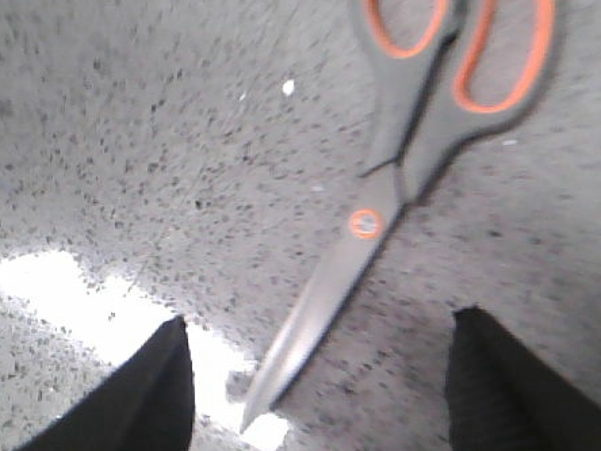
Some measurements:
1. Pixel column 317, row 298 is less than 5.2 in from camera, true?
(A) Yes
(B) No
(B)
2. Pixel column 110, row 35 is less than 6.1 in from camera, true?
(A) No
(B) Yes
(A)
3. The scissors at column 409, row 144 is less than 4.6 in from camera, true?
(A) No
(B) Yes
(A)
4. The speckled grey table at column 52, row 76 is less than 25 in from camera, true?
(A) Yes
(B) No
(A)
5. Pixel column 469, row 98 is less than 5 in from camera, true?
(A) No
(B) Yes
(A)
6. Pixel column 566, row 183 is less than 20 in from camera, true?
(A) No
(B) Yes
(B)
